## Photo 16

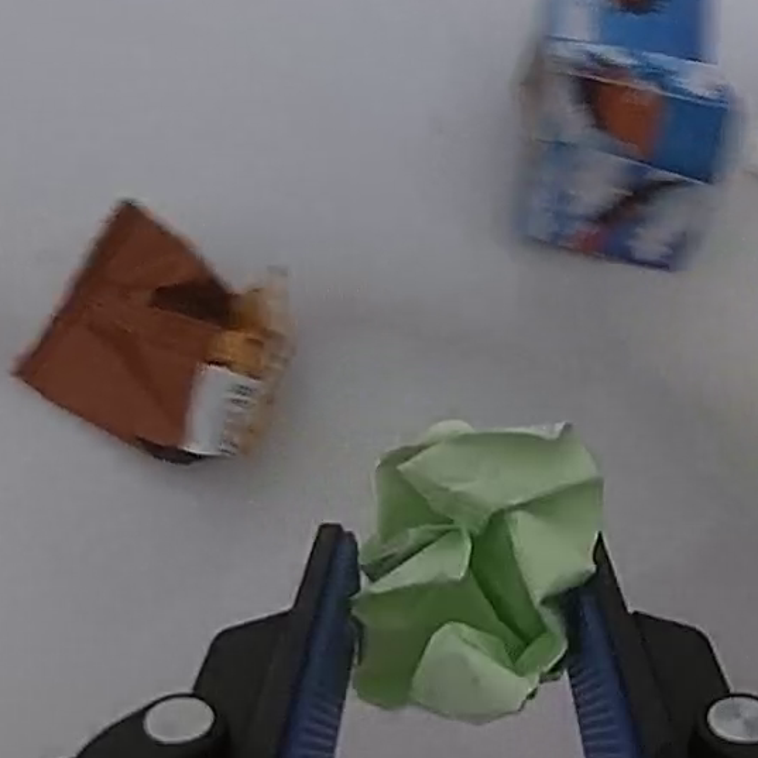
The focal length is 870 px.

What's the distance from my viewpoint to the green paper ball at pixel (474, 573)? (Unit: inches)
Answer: 4.3 in
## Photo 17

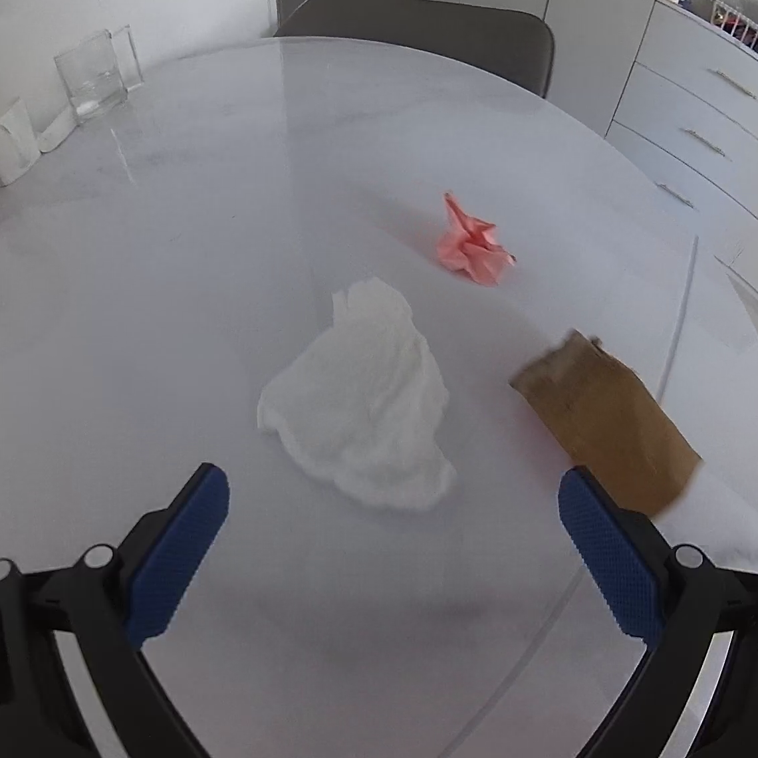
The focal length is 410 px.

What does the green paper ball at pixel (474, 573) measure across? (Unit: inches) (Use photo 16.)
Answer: 1.2 in
